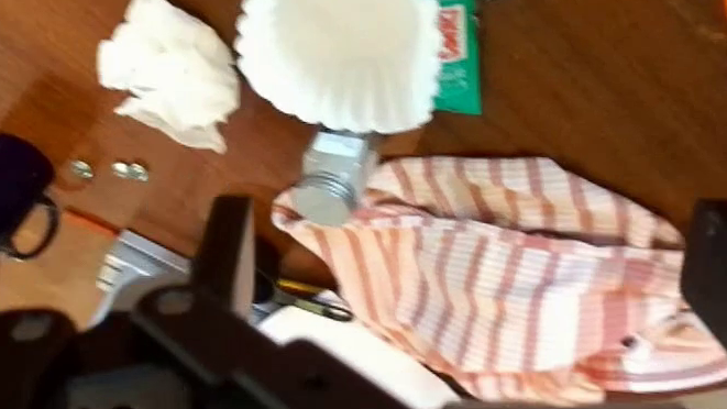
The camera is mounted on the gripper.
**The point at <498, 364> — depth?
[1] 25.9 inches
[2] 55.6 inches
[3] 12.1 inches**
1

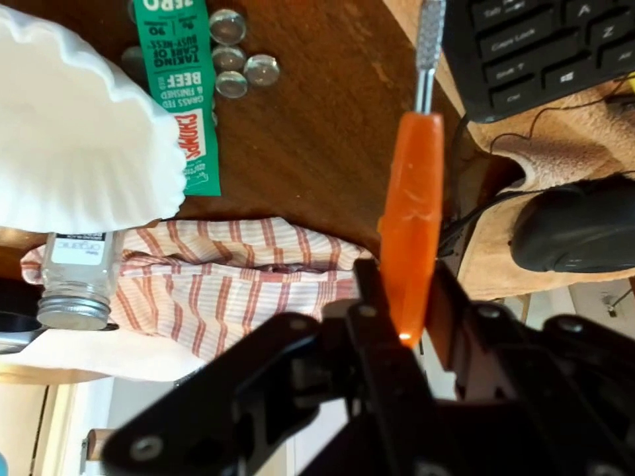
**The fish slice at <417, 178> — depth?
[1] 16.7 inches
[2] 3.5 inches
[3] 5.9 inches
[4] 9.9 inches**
3

